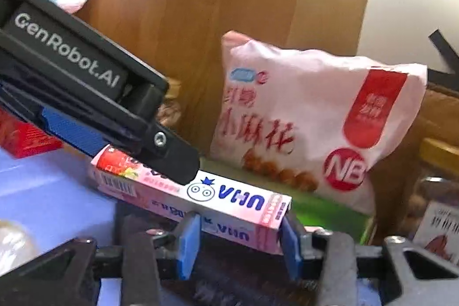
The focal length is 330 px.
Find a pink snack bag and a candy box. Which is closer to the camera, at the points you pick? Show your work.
Pink snack bag: pixel (309, 121), depth ≈ 32.3 cm
Candy box: pixel (245, 214), depth ≈ 13.3 cm
Depths: 13.3 < 32.3
Answer: candy box
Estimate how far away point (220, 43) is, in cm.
41.0
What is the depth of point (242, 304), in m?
0.207
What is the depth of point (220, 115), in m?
0.381
